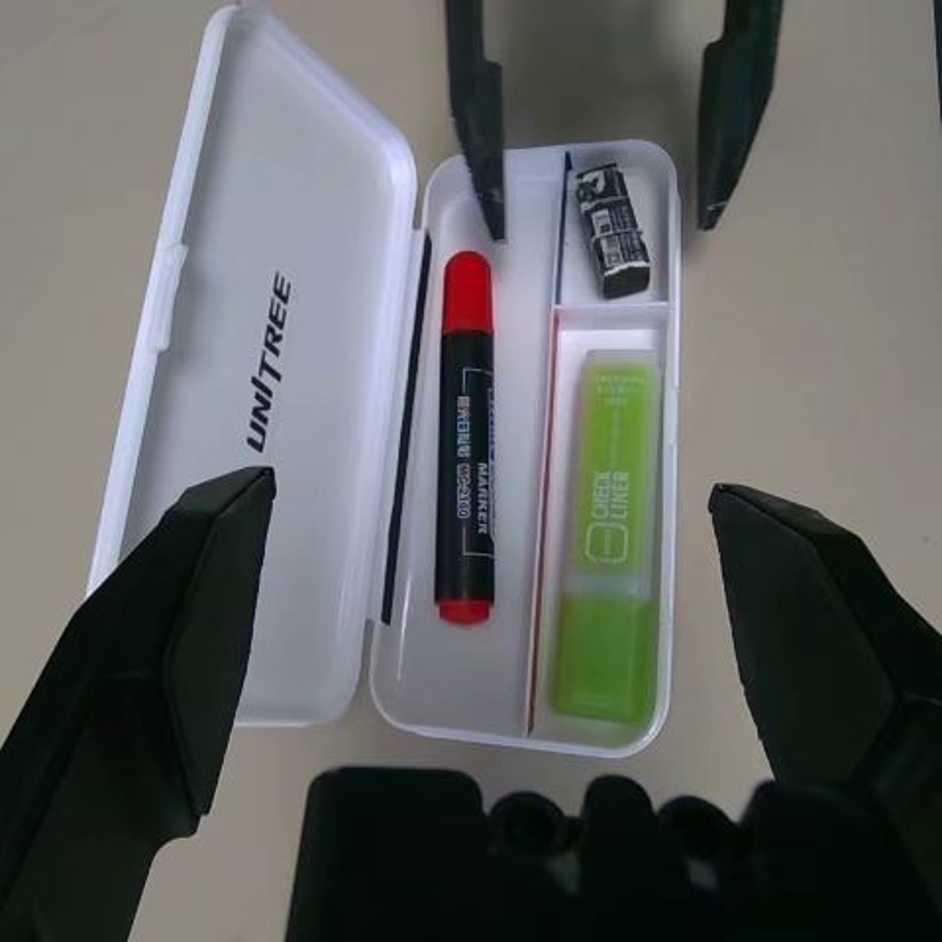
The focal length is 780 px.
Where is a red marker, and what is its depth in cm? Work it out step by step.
Pixel: (468, 426)
Opposite edges: (464, 252), (464, 625)
Apparent size = 625 − 252 = 373 px
Physical size ≈ 12.5 cm
Depth = focal length × physical size / apparent size = 780 × 12.5 / 373 = 26.1 cm
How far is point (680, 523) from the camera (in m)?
0.23
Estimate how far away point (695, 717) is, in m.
0.22
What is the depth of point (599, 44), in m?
0.28
